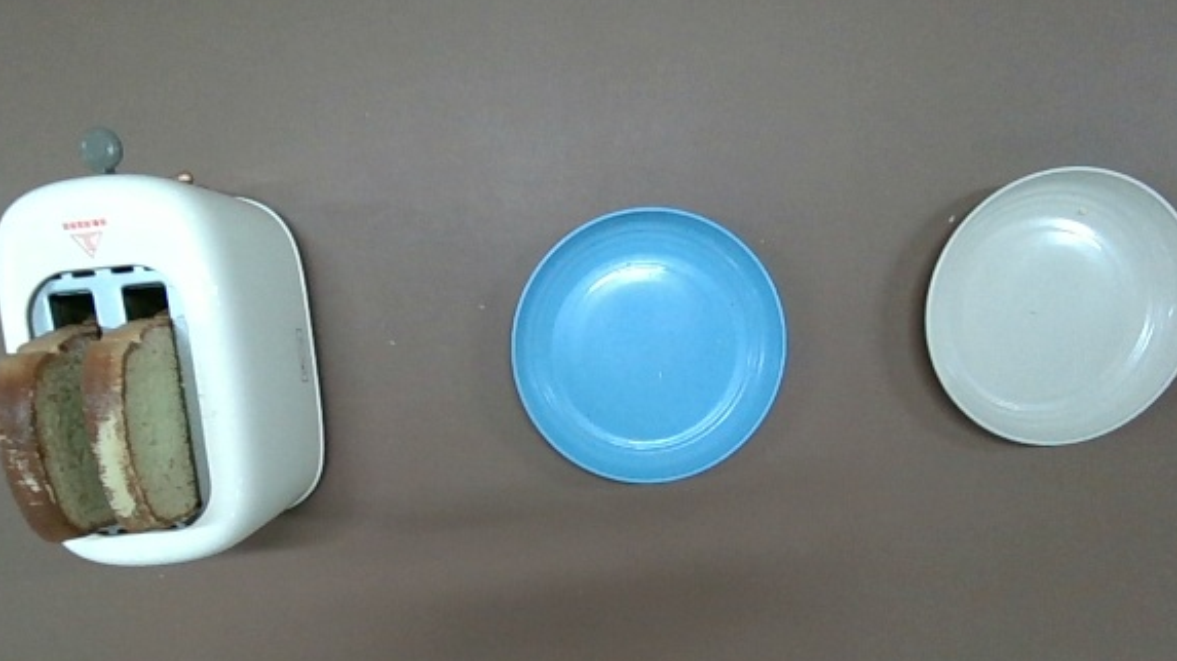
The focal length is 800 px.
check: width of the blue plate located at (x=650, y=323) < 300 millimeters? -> Yep.
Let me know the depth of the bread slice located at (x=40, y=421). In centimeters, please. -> Approximately 38.5 centimeters.
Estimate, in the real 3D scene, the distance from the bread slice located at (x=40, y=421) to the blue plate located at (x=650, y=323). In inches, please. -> Approximately 15.5 inches.
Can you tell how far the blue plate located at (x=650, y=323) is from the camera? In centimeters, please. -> Approximately 59.2 centimeters.
